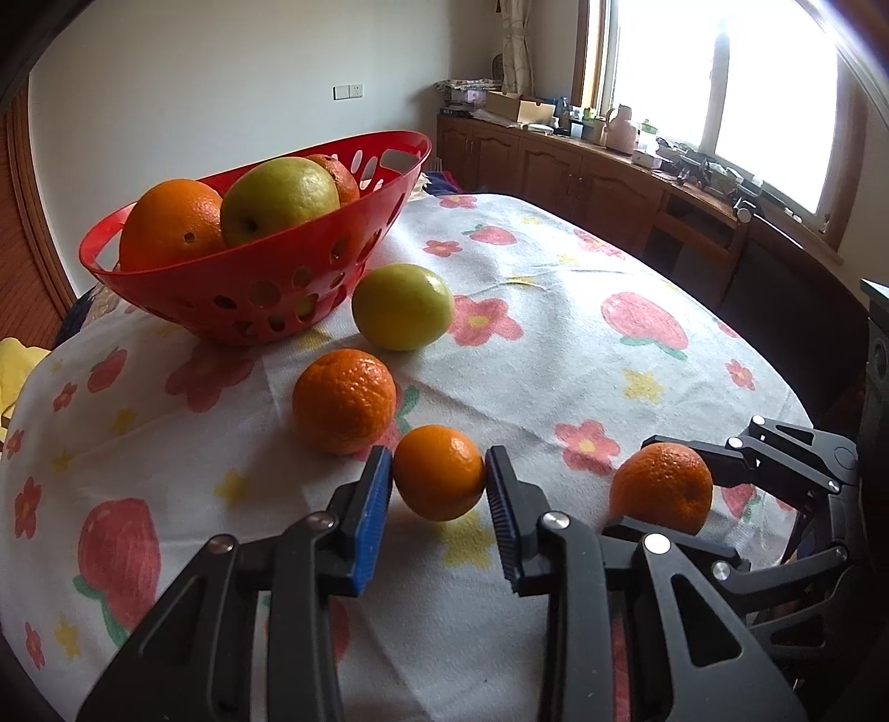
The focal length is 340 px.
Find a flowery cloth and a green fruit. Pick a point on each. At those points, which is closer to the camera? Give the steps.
Flowery cloth: at (556, 345), depth ≈ 20.7 cm
Green fruit: at (403, 307), depth ≈ 17.0 cm
Compare the depths: 17.0 < 20.7
Answer: green fruit
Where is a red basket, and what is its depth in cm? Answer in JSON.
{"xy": [267, 311], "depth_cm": 15.9}
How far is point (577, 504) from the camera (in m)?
0.135
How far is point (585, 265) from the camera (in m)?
0.287
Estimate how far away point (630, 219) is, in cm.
108.4
